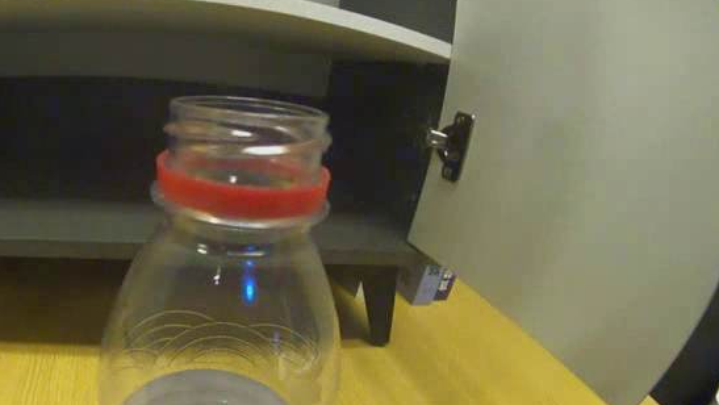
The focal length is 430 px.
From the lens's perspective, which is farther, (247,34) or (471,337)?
(471,337)

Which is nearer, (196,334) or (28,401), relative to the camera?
(196,334)

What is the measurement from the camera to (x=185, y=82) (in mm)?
457

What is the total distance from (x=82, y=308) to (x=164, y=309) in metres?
0.337

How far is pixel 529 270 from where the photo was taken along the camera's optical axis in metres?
0.264

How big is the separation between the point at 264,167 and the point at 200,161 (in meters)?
0.013

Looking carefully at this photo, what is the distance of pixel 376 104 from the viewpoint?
1.464 feet

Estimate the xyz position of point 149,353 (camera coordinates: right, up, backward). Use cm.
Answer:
(-4.3, -3.7, -7.6)

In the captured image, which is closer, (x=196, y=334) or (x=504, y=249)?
(x=196, y=334)

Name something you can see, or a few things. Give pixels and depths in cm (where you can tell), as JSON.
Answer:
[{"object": "bottle", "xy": [220, 346], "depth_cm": 7.8}, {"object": "cabinet", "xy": [154, 17]}]

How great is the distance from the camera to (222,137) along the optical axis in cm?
7.6

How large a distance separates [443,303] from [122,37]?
0.540 metres

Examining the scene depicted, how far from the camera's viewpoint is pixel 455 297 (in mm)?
559

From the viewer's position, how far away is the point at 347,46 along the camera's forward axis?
38.4 centimetres

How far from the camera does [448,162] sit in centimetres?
33.9

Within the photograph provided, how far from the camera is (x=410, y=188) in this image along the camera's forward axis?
0.385 metres

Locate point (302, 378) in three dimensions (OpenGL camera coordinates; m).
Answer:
(-0.011, -0.045, -0.088)

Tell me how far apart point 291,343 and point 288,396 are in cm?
1.5
